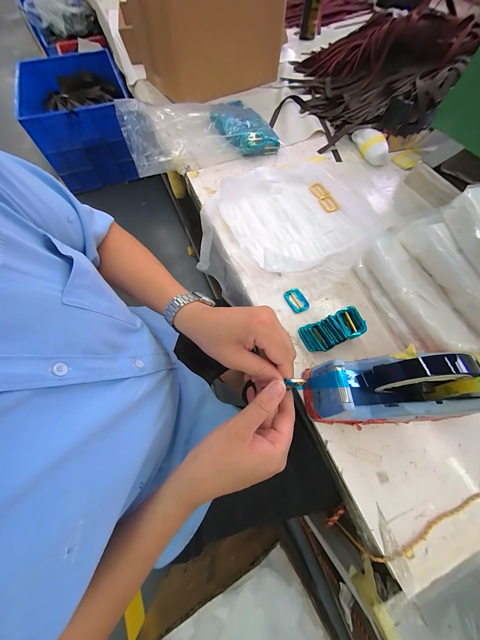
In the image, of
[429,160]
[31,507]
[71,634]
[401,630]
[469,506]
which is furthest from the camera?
[429,160]

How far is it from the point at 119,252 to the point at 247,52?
0.922m

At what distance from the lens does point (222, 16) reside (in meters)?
0.643

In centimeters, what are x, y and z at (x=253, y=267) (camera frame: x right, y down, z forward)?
(2.6, -9.8, 41.3)

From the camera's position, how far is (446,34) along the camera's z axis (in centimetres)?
62.7

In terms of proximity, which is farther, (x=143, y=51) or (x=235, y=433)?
(x=143, y=51)

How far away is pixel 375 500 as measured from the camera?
10.71 inches

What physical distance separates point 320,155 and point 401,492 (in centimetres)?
69.5

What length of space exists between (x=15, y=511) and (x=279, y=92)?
1.067 metres

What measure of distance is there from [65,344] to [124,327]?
0.073 m

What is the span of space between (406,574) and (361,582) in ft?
0.169

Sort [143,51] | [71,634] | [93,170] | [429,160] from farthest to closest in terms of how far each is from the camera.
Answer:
[93,170] > [143,51] > [429,160] > [71,634]

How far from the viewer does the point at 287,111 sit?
646 mm

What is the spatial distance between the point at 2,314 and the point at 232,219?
1.291 feet

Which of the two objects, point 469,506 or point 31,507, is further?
point 469,506

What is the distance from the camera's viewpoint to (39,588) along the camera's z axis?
5.77 inches

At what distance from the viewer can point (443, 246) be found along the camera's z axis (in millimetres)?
304

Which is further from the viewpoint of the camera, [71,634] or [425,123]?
[425,123]

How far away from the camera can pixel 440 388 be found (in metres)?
0.250

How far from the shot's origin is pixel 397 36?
65.6 cm

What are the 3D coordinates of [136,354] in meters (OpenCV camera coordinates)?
(-0.127, 0.042, 0.272)

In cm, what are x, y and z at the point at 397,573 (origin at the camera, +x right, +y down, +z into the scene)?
(17.2, 27.7, 24.2)

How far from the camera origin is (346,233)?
43.9 centimetres
